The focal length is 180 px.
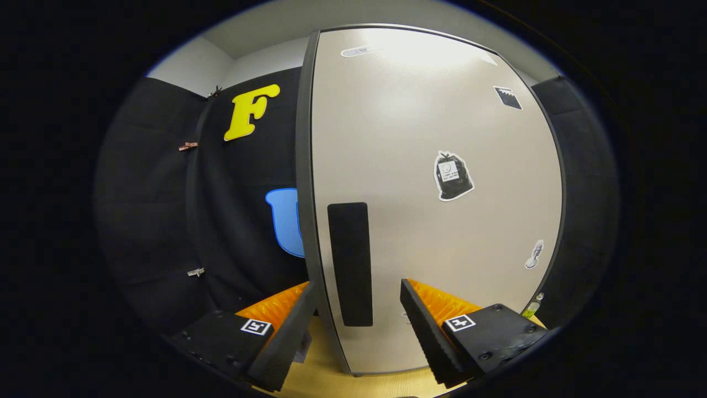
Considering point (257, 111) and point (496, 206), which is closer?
point (496, 206)

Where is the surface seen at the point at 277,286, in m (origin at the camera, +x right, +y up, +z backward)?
(-0.331, -0.373, -0.613)

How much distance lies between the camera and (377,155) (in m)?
0.154

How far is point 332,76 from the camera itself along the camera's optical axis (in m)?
0.149

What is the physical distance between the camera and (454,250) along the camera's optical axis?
0.158 metres

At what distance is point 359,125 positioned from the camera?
0.502 feet

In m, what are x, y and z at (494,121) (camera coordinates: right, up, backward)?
(0.154, 0.110, -0.139)

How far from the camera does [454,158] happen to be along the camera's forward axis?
0.149m

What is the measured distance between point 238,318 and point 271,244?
643 millimetres

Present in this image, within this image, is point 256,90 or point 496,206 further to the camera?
point 256,90

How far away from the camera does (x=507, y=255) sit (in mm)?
154

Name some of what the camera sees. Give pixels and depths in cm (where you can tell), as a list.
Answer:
- shoe cabinet door [442,110]: 14.5 cm
- black vertical handle strip [350,263]

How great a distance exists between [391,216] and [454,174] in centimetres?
7.5

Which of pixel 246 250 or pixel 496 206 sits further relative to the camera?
pixel 246 250

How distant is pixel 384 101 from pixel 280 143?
1.929 feet

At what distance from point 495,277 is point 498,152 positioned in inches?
6.60

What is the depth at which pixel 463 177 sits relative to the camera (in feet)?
0.492

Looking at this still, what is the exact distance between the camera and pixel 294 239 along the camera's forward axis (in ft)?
2.104
